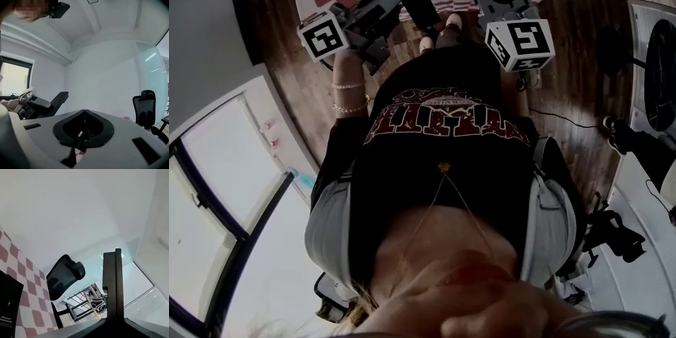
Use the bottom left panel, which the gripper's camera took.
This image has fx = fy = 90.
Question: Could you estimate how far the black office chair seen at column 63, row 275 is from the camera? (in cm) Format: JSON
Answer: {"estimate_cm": 121.8}

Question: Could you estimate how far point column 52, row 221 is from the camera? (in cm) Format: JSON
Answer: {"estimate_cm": 112.9}

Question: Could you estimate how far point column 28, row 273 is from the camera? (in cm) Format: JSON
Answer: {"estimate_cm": 56.5}

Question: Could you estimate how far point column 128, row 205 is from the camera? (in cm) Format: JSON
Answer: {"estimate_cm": 126.4}

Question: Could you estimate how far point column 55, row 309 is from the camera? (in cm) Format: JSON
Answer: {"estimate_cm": 121.3}

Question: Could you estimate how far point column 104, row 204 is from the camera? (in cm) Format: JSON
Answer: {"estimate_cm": 117.6}

